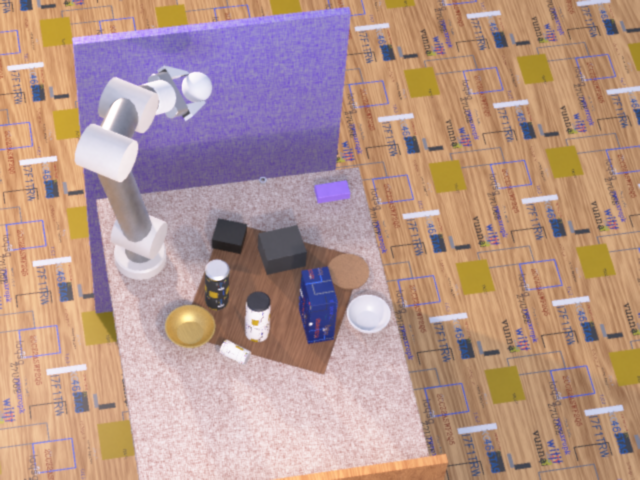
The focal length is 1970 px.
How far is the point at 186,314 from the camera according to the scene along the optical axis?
438.6 centimetres

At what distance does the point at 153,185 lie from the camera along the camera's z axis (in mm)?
4977

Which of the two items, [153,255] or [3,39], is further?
[3,39]

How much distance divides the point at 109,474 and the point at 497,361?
43.37 inches

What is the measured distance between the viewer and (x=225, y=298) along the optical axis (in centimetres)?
438.1

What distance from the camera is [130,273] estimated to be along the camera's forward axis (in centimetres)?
443.0

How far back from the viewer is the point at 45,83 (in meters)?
5.86

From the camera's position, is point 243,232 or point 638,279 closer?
point 243,232

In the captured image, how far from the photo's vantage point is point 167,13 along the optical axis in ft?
19.80

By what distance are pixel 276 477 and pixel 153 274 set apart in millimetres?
572

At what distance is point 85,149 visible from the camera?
393.0 cm

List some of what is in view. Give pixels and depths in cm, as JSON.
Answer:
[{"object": "block", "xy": [332, 191], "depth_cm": 458.6}, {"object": "bowl", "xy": [190, 326], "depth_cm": 438.0}]

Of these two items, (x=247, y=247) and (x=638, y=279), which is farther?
(x=638, y=279)

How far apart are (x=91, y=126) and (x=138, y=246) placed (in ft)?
1.55

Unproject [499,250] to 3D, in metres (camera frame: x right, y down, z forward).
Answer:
(0.510, 0.030, 5.607)

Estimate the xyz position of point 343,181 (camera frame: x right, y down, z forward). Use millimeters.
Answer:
(55, -136, 4603)

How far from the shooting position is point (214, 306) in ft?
14.42

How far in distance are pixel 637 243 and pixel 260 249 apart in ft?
5.13
